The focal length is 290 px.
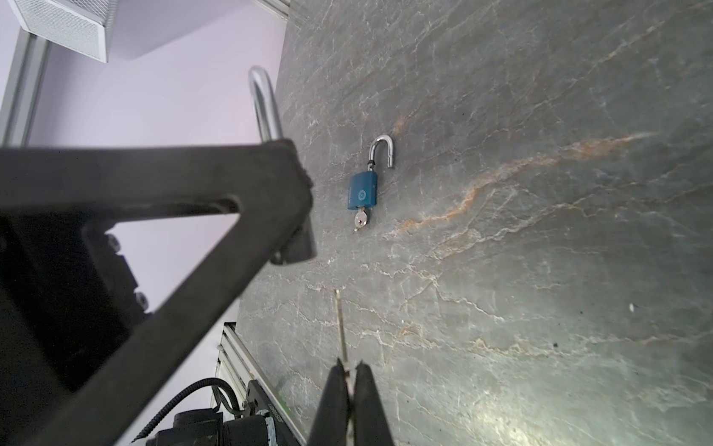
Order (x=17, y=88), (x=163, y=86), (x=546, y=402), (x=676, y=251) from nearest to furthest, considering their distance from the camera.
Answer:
(x=676, y=251) < (x=546, y=402) < (x=17, y=88) < (x=163, y=86)

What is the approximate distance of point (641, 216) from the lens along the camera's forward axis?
5.75 inches

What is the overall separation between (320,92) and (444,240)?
0.324 metres

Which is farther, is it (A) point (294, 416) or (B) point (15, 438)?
(A) point (294, 416)

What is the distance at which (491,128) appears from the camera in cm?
21.5

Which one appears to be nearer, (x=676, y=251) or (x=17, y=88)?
(x=676, y=251)

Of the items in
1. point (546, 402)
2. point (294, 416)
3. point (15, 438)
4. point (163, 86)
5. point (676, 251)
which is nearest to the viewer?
point (15, 438)

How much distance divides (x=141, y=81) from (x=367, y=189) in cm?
53.4

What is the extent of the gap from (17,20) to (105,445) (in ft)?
2.330

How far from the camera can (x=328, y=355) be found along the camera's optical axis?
33.3 centimetres

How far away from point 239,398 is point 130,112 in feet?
1.770

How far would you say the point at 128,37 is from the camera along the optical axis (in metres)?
0.521

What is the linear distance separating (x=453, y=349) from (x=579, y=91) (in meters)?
0.177

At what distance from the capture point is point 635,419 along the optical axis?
0.138m

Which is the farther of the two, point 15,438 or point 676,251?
point 676,251

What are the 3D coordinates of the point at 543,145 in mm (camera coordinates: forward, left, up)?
(186, -120, 47)

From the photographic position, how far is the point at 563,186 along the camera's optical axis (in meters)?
0.174

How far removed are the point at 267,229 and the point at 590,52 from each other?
0.217 m

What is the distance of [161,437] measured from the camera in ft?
0.967

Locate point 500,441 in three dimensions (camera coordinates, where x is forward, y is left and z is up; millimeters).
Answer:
(181, -89, -127)

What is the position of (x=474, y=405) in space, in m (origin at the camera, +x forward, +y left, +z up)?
(0.196, -0.079, -0.115)

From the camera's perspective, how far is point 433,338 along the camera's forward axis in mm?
227

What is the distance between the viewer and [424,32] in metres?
0.285
